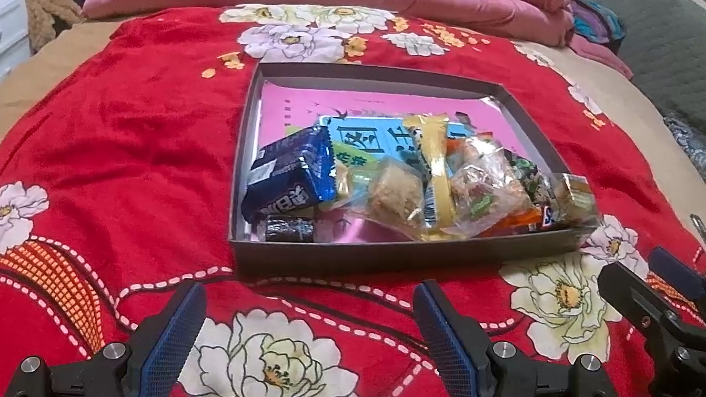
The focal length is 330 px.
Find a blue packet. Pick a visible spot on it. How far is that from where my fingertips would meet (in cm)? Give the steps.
Where the fingertips would meet: at (312, 281), depth ≈ 13.1 cm
Blue packet: at (291, 172), depth ≈ 19.3 cm
Forward = object depth - fingertip depth = 19.3 - 13.1 = 6.2 cm
Right of the fingertips ≈ -1.2 cm
Down from the fingertips ≈ -4.9 cm
Total distance = sqrt(forward^2 + right^2 + down^2) = sqrt(6.2^2 + (-1.2)^2 + (-4.9)^2) = 8.0 cm
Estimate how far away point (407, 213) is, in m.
0.201
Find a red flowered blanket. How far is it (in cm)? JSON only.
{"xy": [98, 203], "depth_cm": 20.7}
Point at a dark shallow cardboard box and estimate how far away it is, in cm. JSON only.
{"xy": [256, 258], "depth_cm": 18.4}
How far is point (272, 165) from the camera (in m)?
0.208
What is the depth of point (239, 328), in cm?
16.5
